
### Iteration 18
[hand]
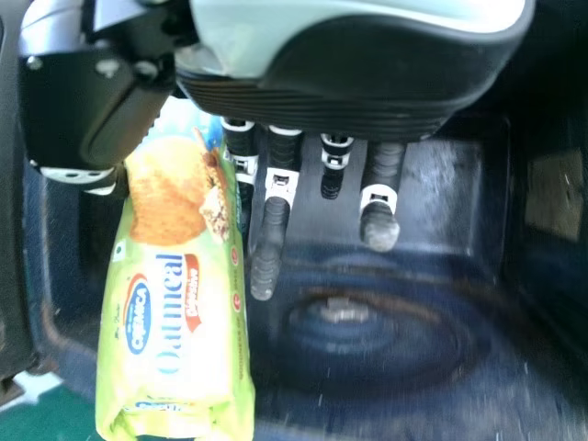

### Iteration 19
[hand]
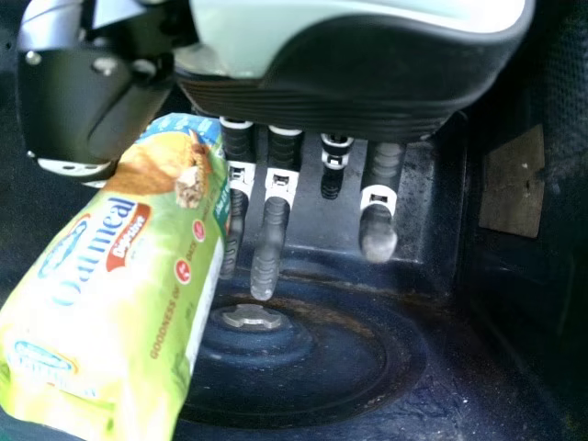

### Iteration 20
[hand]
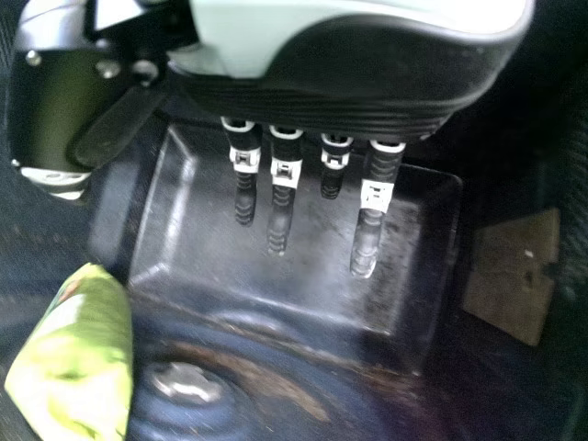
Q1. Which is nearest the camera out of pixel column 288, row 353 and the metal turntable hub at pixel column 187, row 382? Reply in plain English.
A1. From the camera's viewpoint, the closer of pixel column 288, row 353 and the metal turntable hub at pixel column 187, row 382 is the metal turntable hub at pixel column 187, row 382.

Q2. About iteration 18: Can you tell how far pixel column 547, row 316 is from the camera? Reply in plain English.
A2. The distance from the camera to pixel column 547, row 316 is 0.186 metres.

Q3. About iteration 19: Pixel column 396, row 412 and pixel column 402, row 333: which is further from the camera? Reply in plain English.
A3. Between pixel column 396, row 412 and pixel column 402, row 333, the one lying at greater depth is pixel column 402, row 333.

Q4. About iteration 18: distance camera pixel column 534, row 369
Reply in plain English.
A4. The distance from the camera to pixel column 534, row 369 is 0.136 metres.

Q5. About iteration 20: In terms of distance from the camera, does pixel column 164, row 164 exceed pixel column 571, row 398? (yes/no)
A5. Yes.

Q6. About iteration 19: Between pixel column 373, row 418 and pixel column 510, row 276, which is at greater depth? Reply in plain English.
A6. Between pixel column 373, row 418 and pixel column 510, row 276, the more distant from the lens is pixel column 510, row 276.

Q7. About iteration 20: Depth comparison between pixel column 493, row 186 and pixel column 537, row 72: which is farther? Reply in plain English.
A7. From the camera's viewpoint, the farther of pixel column 493, row 186 and pixel column 537, row 72 is pixel column 493, row 186.

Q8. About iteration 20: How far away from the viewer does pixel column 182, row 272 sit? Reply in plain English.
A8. Relative to the camera, pixel column 182, row 272 sits at a depth of 0.329 metres.

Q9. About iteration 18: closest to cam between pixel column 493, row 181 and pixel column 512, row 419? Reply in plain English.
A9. Comparing pixel column 493, row 181 with pixel column 512, row 419, the nearer to the camera is pixel column 512, row 419.

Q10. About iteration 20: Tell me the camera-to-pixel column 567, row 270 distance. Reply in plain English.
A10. Pixel column 567, row 270 appears at a camera distance of 0.094 metres.

